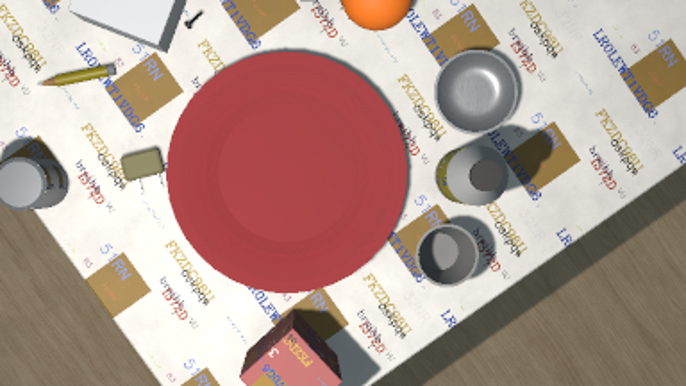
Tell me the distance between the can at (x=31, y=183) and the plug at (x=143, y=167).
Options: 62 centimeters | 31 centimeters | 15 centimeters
15 centimeters
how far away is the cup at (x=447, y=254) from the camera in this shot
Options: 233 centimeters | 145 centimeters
145 centimeters
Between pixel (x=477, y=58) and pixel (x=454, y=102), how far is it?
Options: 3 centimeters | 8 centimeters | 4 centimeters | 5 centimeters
5 centimeters
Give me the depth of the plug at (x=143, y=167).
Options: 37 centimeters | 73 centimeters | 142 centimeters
142 centimeters
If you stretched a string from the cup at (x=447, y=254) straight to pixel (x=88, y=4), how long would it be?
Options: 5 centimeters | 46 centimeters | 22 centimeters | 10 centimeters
46 centimeters
